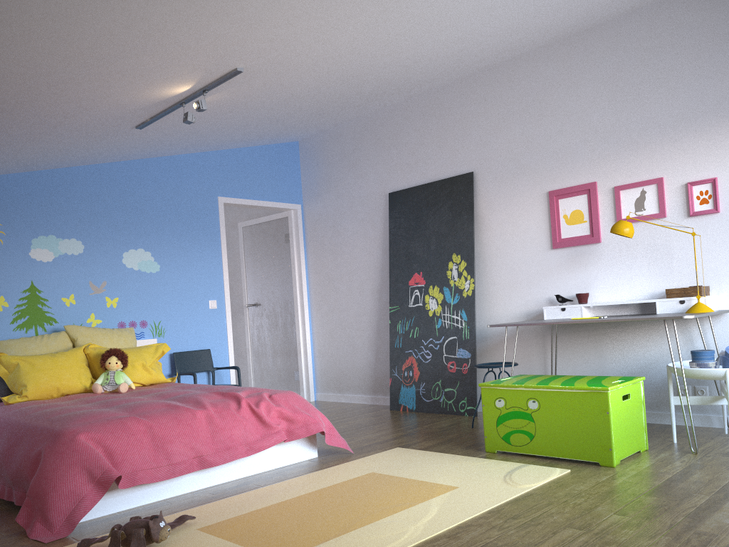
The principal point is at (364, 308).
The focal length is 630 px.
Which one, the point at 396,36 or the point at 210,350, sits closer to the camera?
the point at 396,36

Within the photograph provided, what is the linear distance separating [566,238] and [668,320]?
93 centimetres

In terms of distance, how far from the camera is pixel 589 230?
4589mm

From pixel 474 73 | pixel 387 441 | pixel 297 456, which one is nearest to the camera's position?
pixel 297 456

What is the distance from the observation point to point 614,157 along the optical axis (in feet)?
14.6

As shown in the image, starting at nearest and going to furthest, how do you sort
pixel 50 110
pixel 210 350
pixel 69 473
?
1. pixel 69 473
2. pixel 50 110
3. pixel 210 350

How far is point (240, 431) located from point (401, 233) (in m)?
2.81

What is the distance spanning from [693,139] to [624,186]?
0.50 metres

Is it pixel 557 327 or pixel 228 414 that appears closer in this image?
pixel 228 414

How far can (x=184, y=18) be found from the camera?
2.48 m

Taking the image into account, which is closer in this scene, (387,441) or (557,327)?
(387,441)

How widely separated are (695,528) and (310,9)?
2597 mm

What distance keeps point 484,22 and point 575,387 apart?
7.02 feet

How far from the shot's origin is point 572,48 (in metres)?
4.64

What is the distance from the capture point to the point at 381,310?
610cm

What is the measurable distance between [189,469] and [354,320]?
326 centimetres

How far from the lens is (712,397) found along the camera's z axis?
363cm

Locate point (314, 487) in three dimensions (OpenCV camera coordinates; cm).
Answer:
(-26, 93, 327)

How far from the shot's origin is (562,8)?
375cm

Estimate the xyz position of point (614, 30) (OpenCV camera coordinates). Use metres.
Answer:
(1.75, -1.94, 4.41)

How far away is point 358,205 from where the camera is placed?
6261 millimetres

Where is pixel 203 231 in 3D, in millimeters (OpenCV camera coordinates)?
(-1526, -729, 5964)

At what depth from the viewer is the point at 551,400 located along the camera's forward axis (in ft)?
11.5
